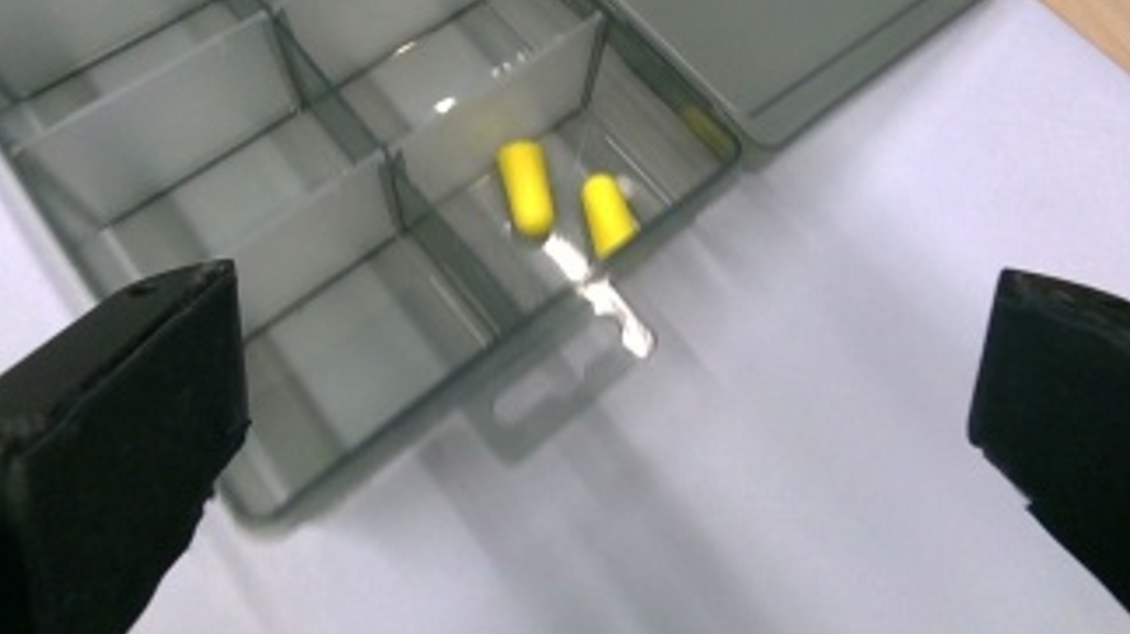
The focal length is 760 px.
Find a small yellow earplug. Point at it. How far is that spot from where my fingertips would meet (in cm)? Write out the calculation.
Where the fingertips would meet: pixel (590, 275), depth ≈ 11.2 cm
Small yellow earplug: pixel (519, 159), depth ≈ 19.8 cm
Ahead = object depth - fingertip depth = 19.8 - 11.2 = 8.6 cm
Right of the fingertips ≈ -1.2 cm
Down from the fingertips ≈ -2.5 cm
Straight-line distance = √(ahead² + right² + down²) = √(8.6² + (-1.2)² + (-2.5)²) = 9.0 cm
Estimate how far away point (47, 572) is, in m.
0.05
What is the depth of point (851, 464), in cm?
18.8
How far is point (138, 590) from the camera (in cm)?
6.6
